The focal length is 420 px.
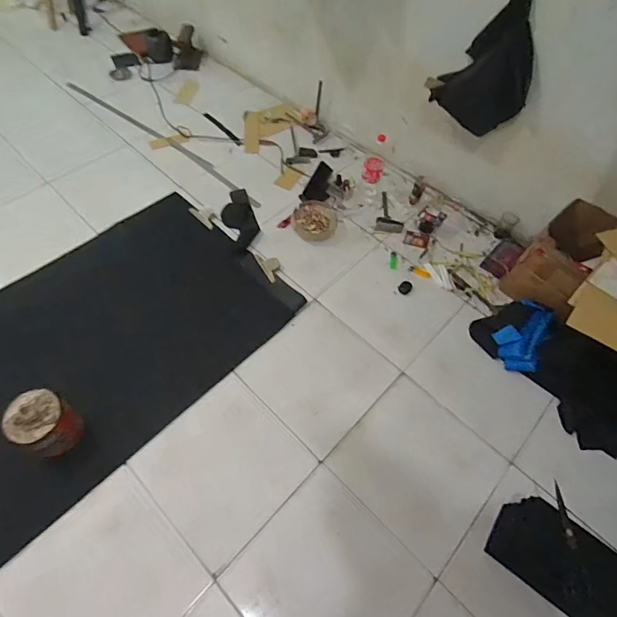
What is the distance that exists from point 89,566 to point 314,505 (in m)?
0.583

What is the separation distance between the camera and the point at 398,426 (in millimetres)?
1315

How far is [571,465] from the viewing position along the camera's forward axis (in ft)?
4.368

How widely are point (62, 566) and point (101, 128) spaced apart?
5.521 feet

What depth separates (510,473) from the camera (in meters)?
1.253

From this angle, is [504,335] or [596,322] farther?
[504,335]

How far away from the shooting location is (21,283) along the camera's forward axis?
140.2 centimetres

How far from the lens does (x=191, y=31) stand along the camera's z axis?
6.983 ft

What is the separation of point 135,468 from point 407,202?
54.89 inches

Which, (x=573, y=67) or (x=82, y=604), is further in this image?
(x=573, y=67)

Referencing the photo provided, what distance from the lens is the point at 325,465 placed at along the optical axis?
122.9cm

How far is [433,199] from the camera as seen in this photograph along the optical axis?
174.5 cm

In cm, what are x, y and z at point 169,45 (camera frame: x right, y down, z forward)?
(-72.7, -137.8, 210.3)

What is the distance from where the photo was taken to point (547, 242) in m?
1.334

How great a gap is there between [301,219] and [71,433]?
108.1cm

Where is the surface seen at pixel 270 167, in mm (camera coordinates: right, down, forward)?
(-167, -623, 1817)

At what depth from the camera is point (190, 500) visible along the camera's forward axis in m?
1.132

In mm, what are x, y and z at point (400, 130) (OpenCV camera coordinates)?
(377, -733, 1710)

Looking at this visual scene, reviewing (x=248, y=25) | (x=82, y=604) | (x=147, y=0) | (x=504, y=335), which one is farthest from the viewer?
(x=147, y=0)

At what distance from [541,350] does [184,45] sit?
221.5 centimetres

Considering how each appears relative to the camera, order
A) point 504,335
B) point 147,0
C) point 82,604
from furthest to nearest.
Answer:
point 147,0, point 504,335, point 82,604

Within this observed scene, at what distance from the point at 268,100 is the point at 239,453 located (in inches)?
63.31

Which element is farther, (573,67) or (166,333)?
(166,333)
